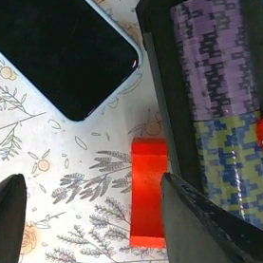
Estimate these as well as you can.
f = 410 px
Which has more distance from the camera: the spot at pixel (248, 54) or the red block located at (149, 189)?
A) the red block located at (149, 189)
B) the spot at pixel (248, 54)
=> A
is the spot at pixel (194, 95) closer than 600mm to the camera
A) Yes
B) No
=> A
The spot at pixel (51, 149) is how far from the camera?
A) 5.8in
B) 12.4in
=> B
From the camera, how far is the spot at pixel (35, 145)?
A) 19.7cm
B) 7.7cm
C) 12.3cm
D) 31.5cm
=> D
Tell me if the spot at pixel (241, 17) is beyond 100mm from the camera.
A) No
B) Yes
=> B
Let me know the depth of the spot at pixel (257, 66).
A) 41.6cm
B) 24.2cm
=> B
